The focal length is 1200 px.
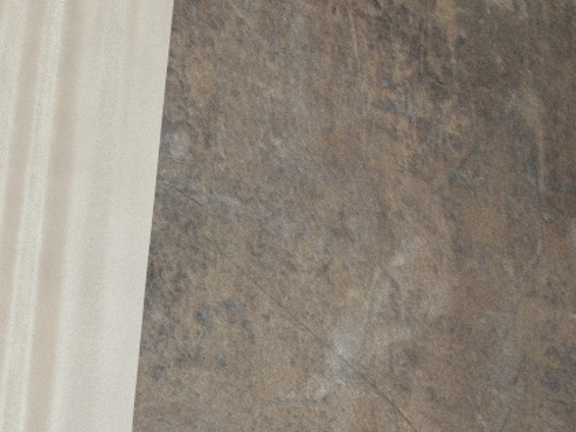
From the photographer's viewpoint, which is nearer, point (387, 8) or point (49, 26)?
point (49, 26)

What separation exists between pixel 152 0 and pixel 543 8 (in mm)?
2811

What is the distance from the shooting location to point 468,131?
6.16m

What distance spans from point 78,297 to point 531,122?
316 cm

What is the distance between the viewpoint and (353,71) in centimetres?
585

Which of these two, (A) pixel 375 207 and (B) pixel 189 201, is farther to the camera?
(A) pixel 375 207

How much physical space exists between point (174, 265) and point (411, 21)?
2.21 m

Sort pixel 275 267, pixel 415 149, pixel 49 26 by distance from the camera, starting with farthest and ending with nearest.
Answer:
pixel 415 149, pixel 275 267, pixel 49 26

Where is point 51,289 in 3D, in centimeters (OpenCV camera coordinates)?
(-80, 25, 416)

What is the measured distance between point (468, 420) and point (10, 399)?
2.21 m

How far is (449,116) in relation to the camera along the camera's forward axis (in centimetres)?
612

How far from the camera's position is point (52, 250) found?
4.24m

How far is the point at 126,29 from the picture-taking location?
4937 mm

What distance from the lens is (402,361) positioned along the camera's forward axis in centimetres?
518

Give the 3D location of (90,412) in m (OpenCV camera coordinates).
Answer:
(-0.67, 0.66, 4.04)

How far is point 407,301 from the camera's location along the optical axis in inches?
211

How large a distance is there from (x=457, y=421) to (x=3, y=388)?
2.16 meters

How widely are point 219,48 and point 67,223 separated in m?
1.40

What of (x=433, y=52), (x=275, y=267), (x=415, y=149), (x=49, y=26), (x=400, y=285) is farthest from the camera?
(x=433, y=52)

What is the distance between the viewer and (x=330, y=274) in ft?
17.0

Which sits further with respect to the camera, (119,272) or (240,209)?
(240,209)

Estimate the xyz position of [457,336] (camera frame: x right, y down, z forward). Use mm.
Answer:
(773, 545, 5450)

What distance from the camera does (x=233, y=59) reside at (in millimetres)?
5416
